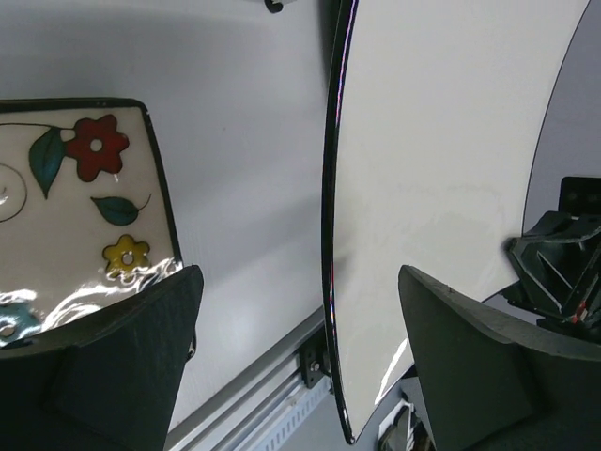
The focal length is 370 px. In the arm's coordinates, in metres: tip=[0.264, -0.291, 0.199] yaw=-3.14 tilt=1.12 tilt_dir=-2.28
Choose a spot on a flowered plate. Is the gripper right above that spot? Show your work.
Flowered plate: pixel (88, 239)
Spot straight below the gripper: (100, 236)
Gap right in the picture ≈ -0.008 m
Gap up in the picture ≈ -0.001 m
Picture right, in the arm's axes = (cos(yaw), sin(yaw)) = (cos(-3.14), sin(-3.14)) = (-1.000, -0.002)
Picture up, in the arm's axes = (-sin(yaw), cos(yaw)) = (0.002, -1.000)
Move = gap right * picture right + gap up * picture up = -0.008 * (-1.000, -0.002) + (-0.001) * (0.002, -1.000) = (0.008, 0.001) m
Goal = tip + move = (0.264, -0.291) + (0.008, 0.001) = (0.272, -0.290) m
Distance to move = sqrt(0.008^2 + 0.001^2) = 0.008 m
Lined up (within 0.02 m)? 0.008 < 0.02, so yes
